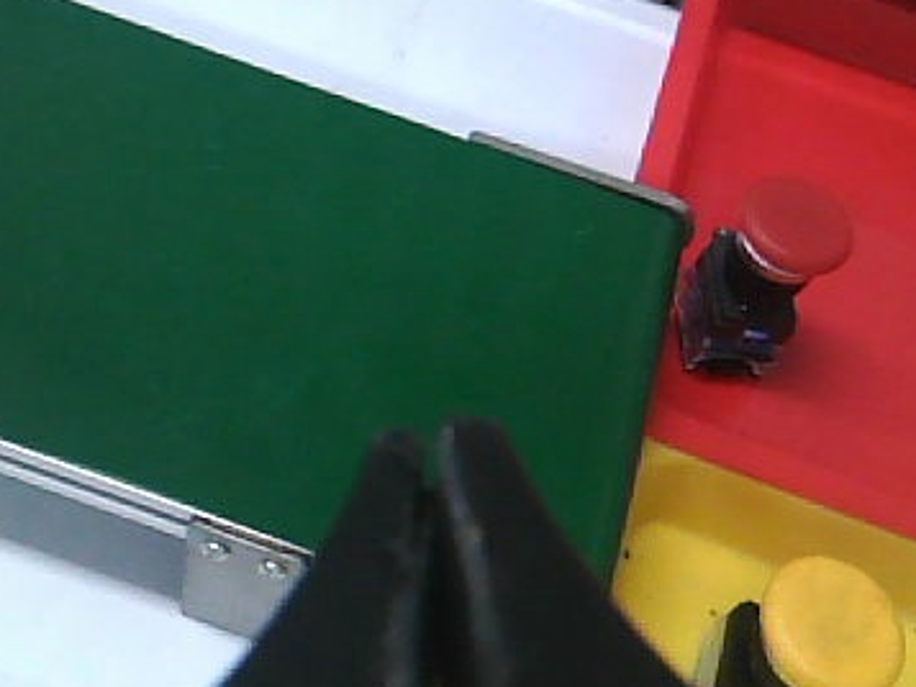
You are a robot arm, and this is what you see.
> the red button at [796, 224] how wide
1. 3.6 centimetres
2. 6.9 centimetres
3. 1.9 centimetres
1.
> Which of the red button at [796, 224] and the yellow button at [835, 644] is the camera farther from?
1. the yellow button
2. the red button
2.
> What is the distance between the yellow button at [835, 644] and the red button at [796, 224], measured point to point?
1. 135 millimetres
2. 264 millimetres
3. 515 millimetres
1.
